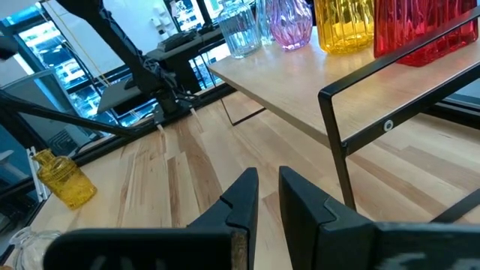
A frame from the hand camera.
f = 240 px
Which horizontal and vertical shift centers the end effector on the ribbed purple vase at [290, 21] in centimeters? Format: JSON Positive means right and up.
Answer:
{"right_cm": 5.4, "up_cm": 8.7}
Which horizontal and vertical shift centers the end effector on the red vase at [407, 18] in centimeters? Format: JSON Count right and up as positive.
Answer:
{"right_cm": 11.6, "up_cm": 7.5}
Tell me the distance from the viewpoint to the ribbed purple vase at [290, 21]. (in centimeters) Format: JSON
Answer:
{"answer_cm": 34.2}
How far should the end effector advance along its axis to be level with the red vase at [407, 18] in centimeters? Format: JSON
Answer:
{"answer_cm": 11.2}
